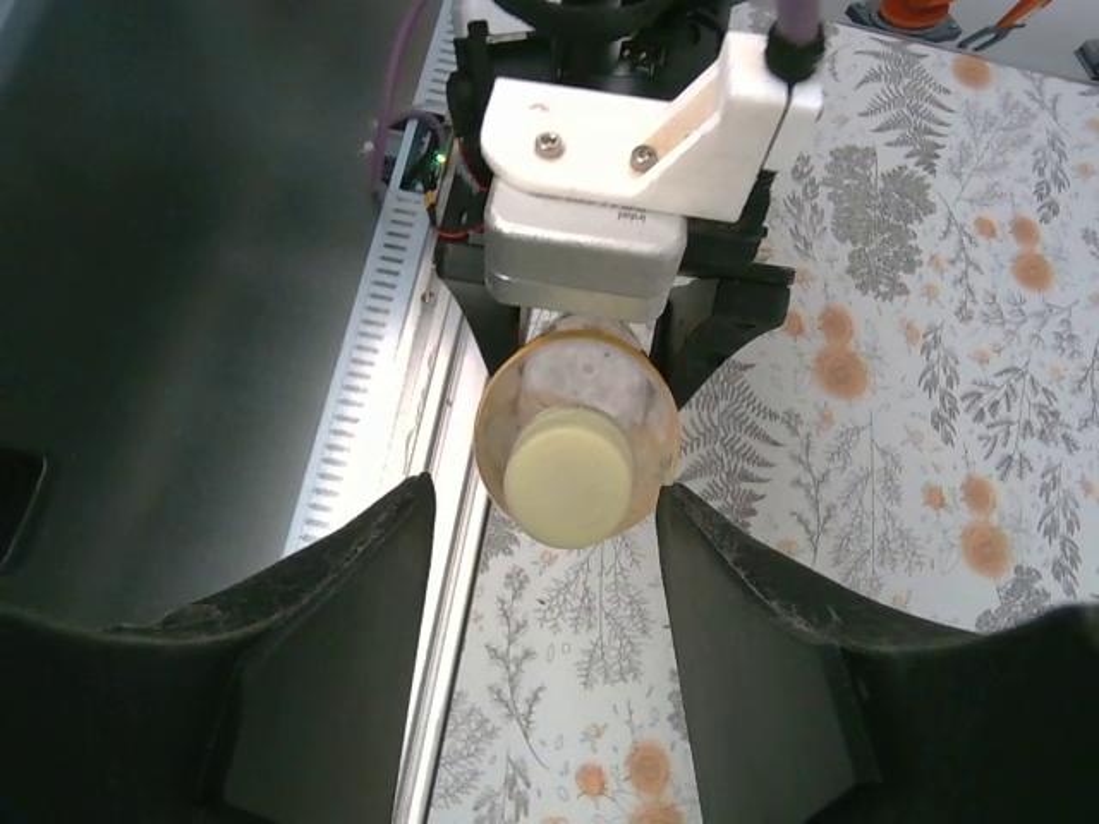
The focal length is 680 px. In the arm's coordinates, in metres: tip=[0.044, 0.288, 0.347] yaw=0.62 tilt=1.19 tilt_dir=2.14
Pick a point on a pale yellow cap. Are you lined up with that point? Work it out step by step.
Pale yellow cap: pixel (576, 476)
Going straight down, the gripper lands at: (543, 499)
Offset right in the picture ≈ 0.007 m
Offset up in the picture ≈ 0.005 m
Picture right, in the arm's axes = (cos(yaw), sin(yaw)) = (cos(0.62), sin(0.62)) = (0.814, 0.581)
Picture up, in the arm's axes = (-sin(yaw), cos(yaw)) = (-0.581, 0.814)
Move = offset right × picture right + offset up × picture up = 0.007 × (0.814, 0.581) + 0.005 × (-0.581, 0.814) = (0.003, 0.008) m
New position = tip + move = (0.044, 0.288) + (0.003, 0.008) = (0.047, 0.296) m
Length of the move = √(0.003² + 0.008²) = 0.009 m
Lined up (within 0.02 m)? 0.009 < 0.02, so yes
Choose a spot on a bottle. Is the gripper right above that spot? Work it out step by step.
Bottle: pixel (517, 404)
Going straight down, the gripper lands at: (543, 499)
Offset right in the picture ≈ -0.004 m
Offset up in the picture ≈ 0.030 m
Picture right, in the arm's axes = (cos(yaw), sin(yaw)) = (cos(0.62), sin(0.62)) = (0.814, 0.581)
Picture up, in the arm's axes = (-sin(yaw), cos(yaw)) = (-0.581, 0.814)
Move = offset right × picture right + offset up × picture up = -0.004 × (0.814, 0.581) + 0.030 × (-0.581, 0.814) = (-0.021, 0.022) m
New position = tip + move = (0.044, 0.288) + (-0.021, 0.022) = (0.023, 0.310) m
Length of the move = √((-0.021)² + 0.022²) = 0.030 m
Lined up (within 0.02 m)? 0.030 ≥ 0.02, so no
